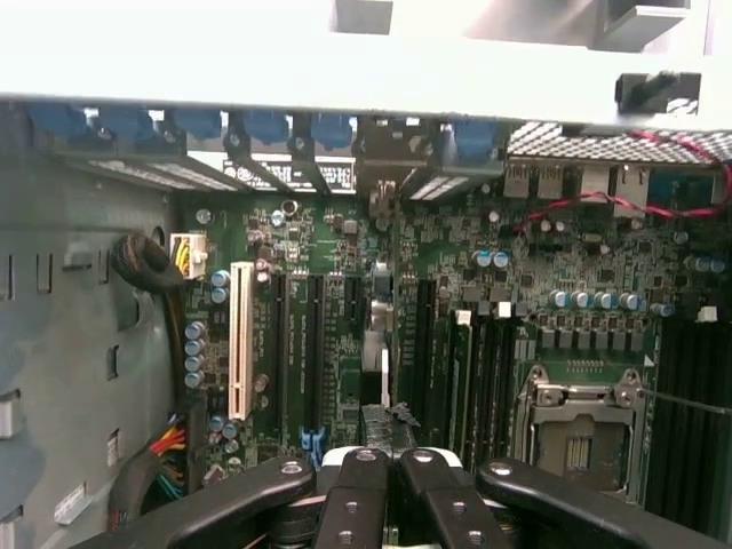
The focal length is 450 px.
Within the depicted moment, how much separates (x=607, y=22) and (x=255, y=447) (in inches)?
12.33

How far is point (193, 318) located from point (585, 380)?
0.228 meters

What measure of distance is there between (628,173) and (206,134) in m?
0.199

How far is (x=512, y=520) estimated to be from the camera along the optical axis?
0.095m

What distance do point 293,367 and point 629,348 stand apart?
0.193 meters

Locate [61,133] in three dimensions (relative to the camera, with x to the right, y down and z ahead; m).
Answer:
(-0.093, -0.045, 0.136)

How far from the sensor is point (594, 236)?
251mm

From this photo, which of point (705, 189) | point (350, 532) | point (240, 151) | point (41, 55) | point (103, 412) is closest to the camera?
point (350, 532)

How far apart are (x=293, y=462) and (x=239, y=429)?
172 millimetres

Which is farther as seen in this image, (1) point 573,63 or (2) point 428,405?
(2) point 428,405

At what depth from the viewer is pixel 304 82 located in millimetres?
99

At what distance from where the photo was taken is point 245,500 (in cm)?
8.9

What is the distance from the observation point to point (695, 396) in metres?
0.262

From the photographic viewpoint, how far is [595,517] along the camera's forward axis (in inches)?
3.29

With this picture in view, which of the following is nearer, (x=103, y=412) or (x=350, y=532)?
(x=350, y=532)

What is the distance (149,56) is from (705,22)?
1.053ft

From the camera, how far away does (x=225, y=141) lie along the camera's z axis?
0.141 m

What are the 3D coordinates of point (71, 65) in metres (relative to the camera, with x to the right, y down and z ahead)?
(-0.065, -0.047, 0.098)

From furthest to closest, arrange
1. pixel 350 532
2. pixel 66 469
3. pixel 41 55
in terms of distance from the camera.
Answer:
pixel 66 469, pixel 41 55, pixel 350 532

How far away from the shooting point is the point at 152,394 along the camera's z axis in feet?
0.770

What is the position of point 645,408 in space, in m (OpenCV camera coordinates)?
(0.166, 0.076, 0.263)

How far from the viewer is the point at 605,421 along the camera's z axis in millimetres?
259

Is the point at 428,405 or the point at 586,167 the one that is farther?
the point at 428,405
